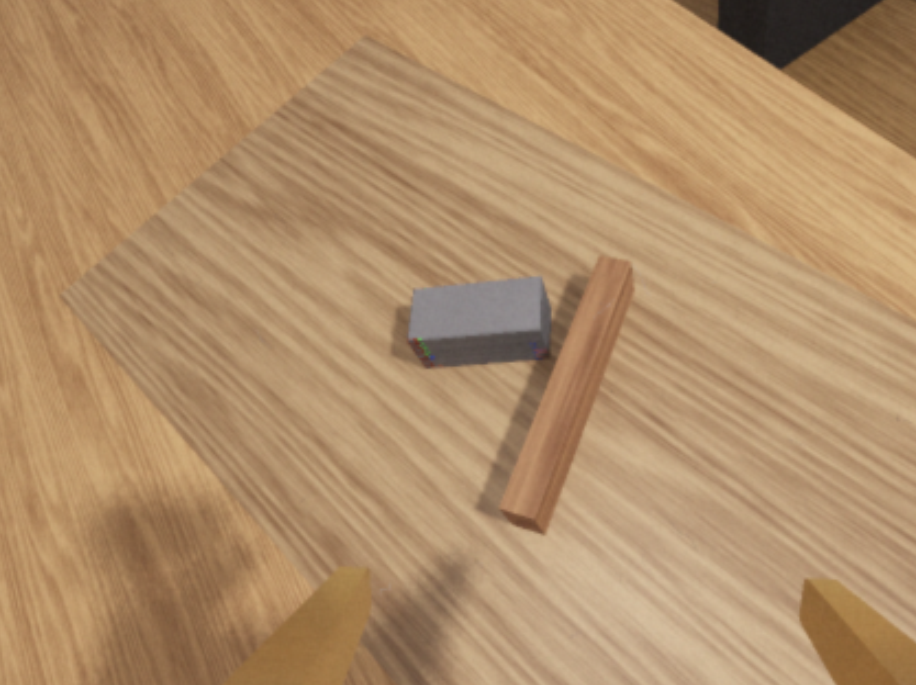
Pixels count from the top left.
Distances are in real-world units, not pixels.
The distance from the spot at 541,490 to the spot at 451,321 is 9.3 cm.
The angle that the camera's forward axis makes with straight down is 36°.
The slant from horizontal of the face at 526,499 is 1°.
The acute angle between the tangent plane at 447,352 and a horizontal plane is 90°.
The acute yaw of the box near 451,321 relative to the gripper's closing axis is 0°.
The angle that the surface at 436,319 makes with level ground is 0°.
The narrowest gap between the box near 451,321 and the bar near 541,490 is 1.2 cm.
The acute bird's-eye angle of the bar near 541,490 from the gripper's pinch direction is 71°.
